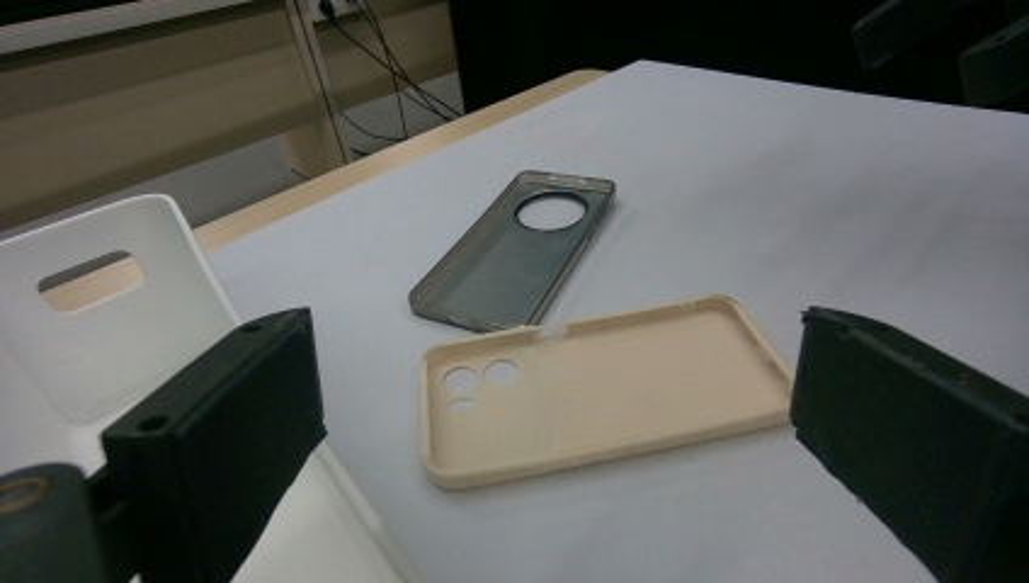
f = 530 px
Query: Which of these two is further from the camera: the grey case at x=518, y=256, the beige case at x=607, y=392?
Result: The grey case is more distant.
